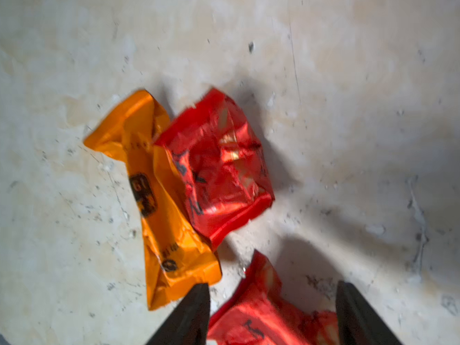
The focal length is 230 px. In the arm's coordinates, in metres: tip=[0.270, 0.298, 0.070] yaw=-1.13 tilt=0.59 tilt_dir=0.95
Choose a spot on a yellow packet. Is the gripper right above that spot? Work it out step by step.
Yellow packet: pixel (182, 264)
Where the gripper would land: (292, 251)
Error right in the image: about -0.066 m
Error up in the image: about -0.007 m
Image right, in the arm's axes = (cos(yaw), sin(yaw)) = (cos(-1.13), sin(-1.13)) = (0.427, -0.904)
Image up, in the arm's axes = (-sin(yaw), cos(yaw)) = (0.904, 0.427)
Move = error right * image right + error up * image up = -0.066 * (0.427, -0.904) + (-0.007) * (0.904, 0.427) = (-0.035, 0.057) m
New position = tip + move = (0.270, 0.298) + (-0.035, 0.057) = (0.235, 0.355) m
Length of the move = sqrt((-0.035)^2 + 0.057^2) = 0.067 m
Lined up (within 0.02 m)? 0.067 >= 0.02, so no
